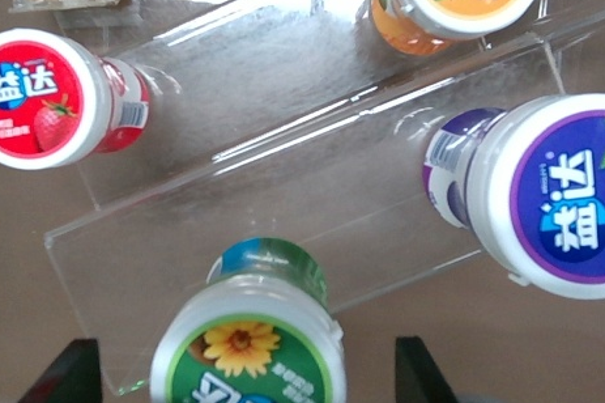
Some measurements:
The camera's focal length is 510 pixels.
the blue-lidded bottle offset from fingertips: Right by 3.4 inches, then up by 2.0 inches, then back by 0.8 inches.
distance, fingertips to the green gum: 0.8 inches.
